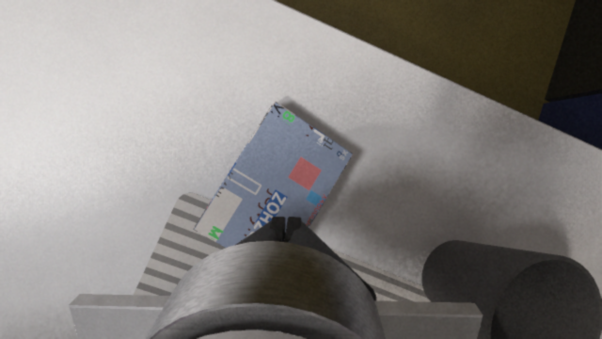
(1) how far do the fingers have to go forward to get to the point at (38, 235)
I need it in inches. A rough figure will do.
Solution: 2 in
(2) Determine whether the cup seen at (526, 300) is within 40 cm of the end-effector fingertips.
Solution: Yes
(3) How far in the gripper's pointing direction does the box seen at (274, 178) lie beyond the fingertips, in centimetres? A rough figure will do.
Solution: 7 cm
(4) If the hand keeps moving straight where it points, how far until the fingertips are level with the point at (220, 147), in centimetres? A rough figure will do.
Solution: 9 cm
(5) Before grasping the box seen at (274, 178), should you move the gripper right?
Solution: No
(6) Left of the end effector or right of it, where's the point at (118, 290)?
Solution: Left
